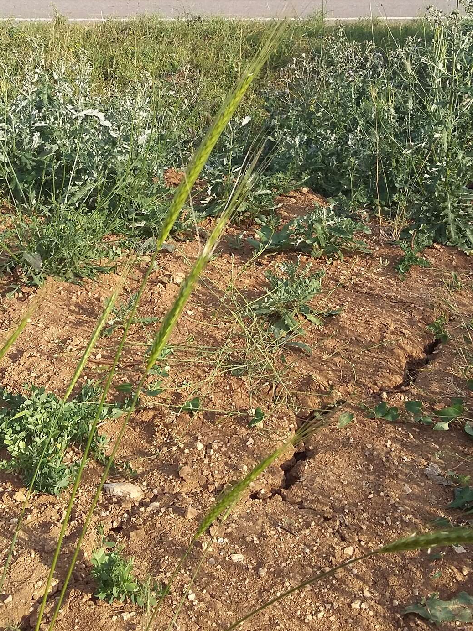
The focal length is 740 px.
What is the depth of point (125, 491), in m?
2.20
